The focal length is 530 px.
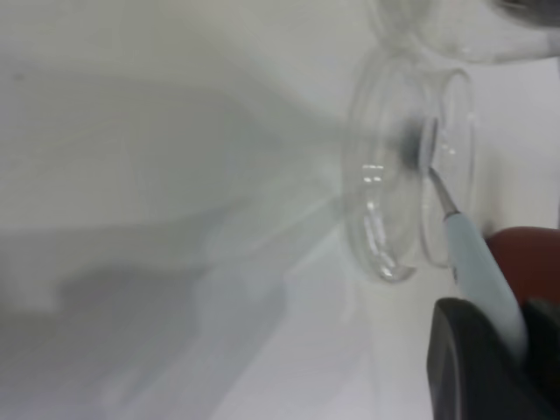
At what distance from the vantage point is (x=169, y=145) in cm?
11.2

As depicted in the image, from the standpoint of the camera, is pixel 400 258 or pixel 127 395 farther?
pixel 400 258

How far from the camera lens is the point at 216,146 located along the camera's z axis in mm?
125

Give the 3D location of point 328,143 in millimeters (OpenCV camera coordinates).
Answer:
(14, -23, 170)

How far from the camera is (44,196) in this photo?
0.09 metres

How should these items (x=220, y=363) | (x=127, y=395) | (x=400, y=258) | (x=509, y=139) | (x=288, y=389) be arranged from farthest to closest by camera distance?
1. (x=509, y=139)
2. (x=400, y=258)
3. (x=288, y=389)
4. (x=220, y=363)
5. (x=127, y=395)

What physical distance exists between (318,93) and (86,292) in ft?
0.31

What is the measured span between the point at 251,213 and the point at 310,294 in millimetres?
44

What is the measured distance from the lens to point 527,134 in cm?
50.0

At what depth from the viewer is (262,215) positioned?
0.471ft

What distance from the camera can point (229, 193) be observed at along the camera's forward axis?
0.428 feet

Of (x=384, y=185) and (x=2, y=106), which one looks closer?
(x=2, y=106)

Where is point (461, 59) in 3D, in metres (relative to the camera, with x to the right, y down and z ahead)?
(0.093, -0.083, 0.286)

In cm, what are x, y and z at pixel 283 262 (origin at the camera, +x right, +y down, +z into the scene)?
(-0.1, 1.3, 15.5)

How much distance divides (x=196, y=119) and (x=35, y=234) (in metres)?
0.04

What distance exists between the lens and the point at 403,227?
0.23 metres

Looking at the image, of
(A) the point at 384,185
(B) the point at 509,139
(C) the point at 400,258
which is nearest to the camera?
(A) the point at 384,185

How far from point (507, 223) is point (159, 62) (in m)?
0.40

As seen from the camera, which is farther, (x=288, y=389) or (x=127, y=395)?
(x=288, y=389)

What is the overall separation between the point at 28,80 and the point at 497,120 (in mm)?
353

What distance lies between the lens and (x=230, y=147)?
0.423 ft

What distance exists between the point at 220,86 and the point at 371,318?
12.8cm

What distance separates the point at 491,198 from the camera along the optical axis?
386 mm
